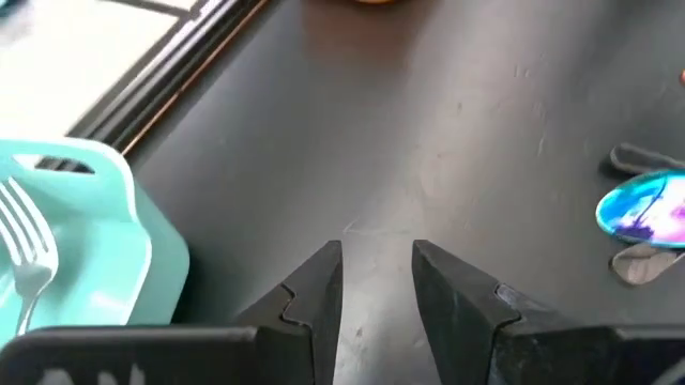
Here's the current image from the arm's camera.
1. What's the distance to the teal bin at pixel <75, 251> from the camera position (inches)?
about 8.3 inches
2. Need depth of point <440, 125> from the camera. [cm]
about 24.0 centimetres
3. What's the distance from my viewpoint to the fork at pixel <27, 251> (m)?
about 0.198 metres
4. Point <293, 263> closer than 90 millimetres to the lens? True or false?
false
